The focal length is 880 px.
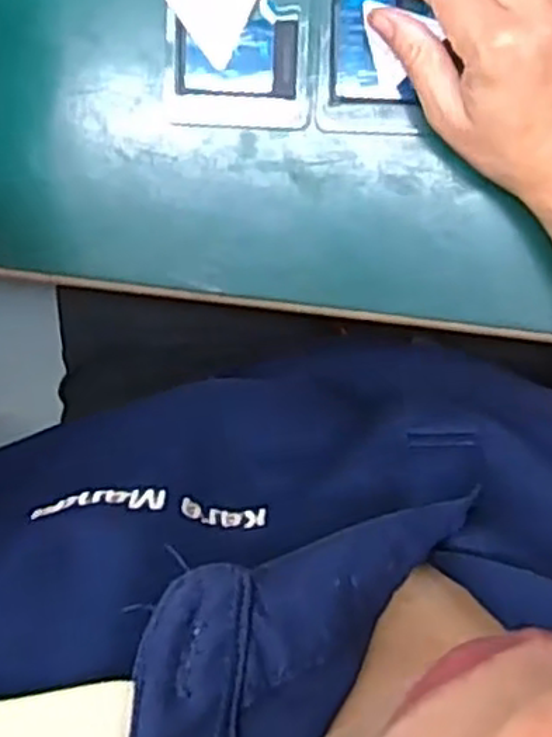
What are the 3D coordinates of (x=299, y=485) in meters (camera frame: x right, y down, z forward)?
(0.008, 0.038, 0.292)

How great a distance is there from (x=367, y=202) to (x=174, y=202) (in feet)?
0.328

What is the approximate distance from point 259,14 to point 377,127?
0.266 ft

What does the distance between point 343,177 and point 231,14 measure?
0.323 ft

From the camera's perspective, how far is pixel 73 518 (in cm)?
26.8

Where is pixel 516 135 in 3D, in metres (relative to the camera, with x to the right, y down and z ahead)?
(0.106, -0.103, 0.376)

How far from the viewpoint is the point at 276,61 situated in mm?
434

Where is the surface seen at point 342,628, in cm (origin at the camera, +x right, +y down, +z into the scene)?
(1.7, 6.6, 23.0)

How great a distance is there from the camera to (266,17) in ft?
1.410

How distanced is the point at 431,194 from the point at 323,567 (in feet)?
0.863

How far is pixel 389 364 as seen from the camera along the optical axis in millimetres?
392

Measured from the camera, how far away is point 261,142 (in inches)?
17.57

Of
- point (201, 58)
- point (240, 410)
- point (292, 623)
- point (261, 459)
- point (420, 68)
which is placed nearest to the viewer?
point (292, 623)

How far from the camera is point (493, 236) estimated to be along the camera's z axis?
440mm

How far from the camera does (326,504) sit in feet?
0.938

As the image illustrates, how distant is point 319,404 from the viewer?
1.128 ft

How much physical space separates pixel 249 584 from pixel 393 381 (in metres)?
0.163

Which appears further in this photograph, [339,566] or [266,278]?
[266,278]

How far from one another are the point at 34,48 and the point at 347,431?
0.272m

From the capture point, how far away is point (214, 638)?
0.707 ft

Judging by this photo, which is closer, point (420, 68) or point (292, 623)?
point (292, 623)

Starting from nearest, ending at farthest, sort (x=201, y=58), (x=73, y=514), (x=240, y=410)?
1. (x=73, y=514)
2. (x=240, y=410)
3. (x=201, y=58)

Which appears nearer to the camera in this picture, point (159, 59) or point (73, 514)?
point (73, 514)
